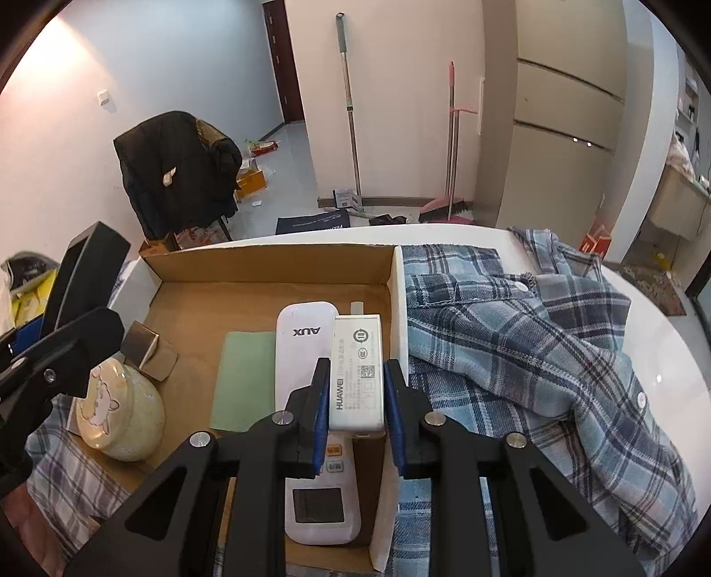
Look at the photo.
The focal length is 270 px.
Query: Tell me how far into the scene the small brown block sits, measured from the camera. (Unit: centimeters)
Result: 15.4 centimeters
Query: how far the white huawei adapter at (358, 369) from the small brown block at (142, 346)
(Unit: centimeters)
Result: 16.5 centimeters
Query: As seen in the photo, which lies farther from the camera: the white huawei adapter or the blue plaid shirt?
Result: the blue plaid shirt
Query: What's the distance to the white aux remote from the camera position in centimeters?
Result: 15.3 centimeters
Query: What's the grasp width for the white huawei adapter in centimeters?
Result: 1.9 centimeters
